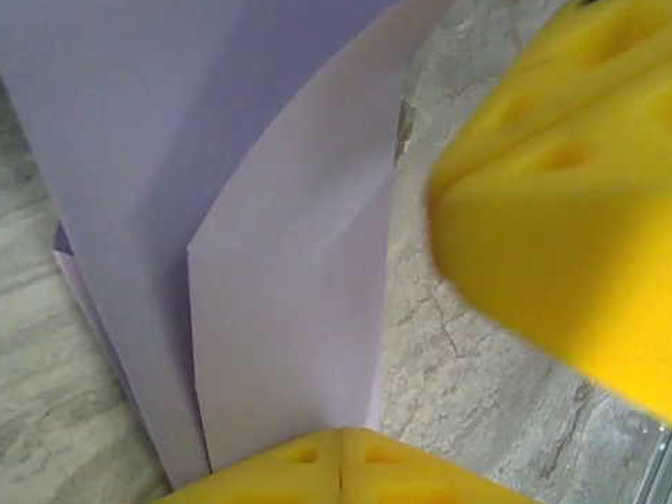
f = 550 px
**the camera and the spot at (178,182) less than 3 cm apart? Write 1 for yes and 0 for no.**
0

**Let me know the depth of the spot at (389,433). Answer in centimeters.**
Approximately 10.8 cm

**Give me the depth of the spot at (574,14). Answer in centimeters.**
Approximately 7.2 cm

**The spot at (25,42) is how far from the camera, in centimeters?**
Approximately 5.7 cm

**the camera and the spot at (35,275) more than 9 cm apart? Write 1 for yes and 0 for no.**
0

